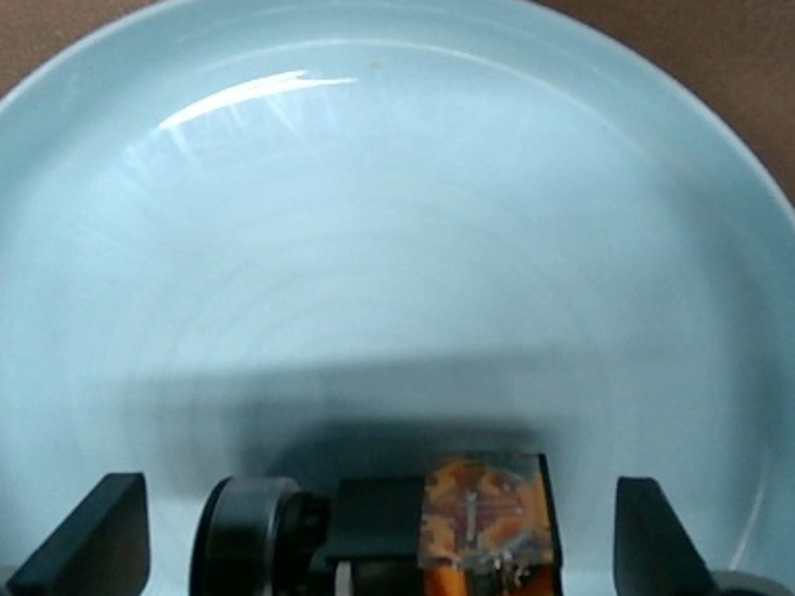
Input: Where does the blue plate @ 363,171 lie vertically with respect to the gripper's line of approach, according to the wrist camera?
a) down 0.072 m
b) up 0.072 m
Output: b) up 0.072 m
Input: left or right of the jaws: the orange switch @ 451,578
a) right
b) left
Output: a) right
Input: To get my fingers lined up with the blue plate @ 363,171, which way and how far do I move sideways? Measure in m.
Output: left 0.002 m
